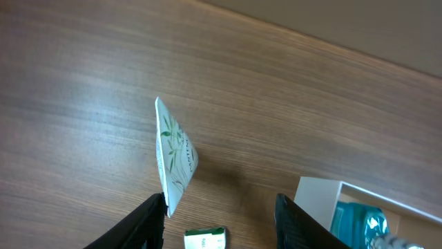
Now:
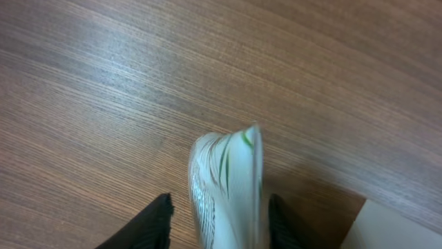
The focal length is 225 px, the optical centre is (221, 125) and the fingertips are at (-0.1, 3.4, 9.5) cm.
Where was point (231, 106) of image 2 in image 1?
[191, 125]
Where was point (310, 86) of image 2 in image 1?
[243, 103]
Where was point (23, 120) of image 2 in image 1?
[40, 156]
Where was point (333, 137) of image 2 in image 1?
[267, 135]
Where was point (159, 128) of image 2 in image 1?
[141, 148]
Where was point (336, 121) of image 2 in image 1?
[265, 124]
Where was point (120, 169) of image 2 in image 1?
[114, 182]
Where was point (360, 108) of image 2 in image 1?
[280, 113]
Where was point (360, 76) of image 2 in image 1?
[275, 91]
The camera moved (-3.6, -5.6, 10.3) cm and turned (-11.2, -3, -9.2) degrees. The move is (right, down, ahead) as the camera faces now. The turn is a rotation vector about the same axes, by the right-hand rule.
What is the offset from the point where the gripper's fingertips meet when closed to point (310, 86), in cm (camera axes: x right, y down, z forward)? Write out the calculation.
Match in image 1: (243, 103)
Lens distortion: small
Corrected for the turn = (243, 103) rotated by (11.2, 3, 9.2) degrees = (263, 62)
Disparity in x = 263 - 310 = -47 px
Pixels from centre = 263 - 221 = 42 px
Depth = (focal length · move right - pixels from centre · move ahead) / disparity = (225 · (-3.6) - 42 · 10.3) / (-47) = (-810 - 432.6) / (-47) = -1242.6 / (-47) = 26.4 cm
Right of the camera = (x - centre x) · depth / focal length = (310 - 221) · 26.4 / 225 = 10.4 cm
Down from the camera = (y - centre y) · depth / focal length = (86 - 125) · 26.4 / 225 = -4.6 cm
Offset = (right, down, depth) - fingertips = (10.4, -4.6, 26.4) - (-0.1, 3.4, 9.5) = (10.5, -8.0, 16.9) cm
Would the fingertips close on that exact spot? no
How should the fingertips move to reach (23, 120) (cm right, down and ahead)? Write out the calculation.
Match in image 1: (40, 156)
Lens distortion: small
Corrected for the turn = (40, 156) rotated by (11.2, 3, 9.2) degrees = (59, 84)
Disparity in x = 59 - 23 = 36 px
Pixels from centre = 59 - 221 = -162 px
Depth = (focal length · move right - pixels from centre · move ahead) / disparity = (225 · (-3.6) - (-162) · 10.3) / 36 = (-810 - (-1668.6)) / 36 = 858.6 / 36 = 23.9 cm
Right of the camera ≈ -21.3 cm
Down from the camera ≈ -0.5 cm
Offset = (right, down, depth) - fingertips = (-21.3, -0.5, 23.9) - (-0.1, 3.4, 9.5) = (-21.2, -3.9, 14.4) cm
Would the fingertips close on that exact spot? no
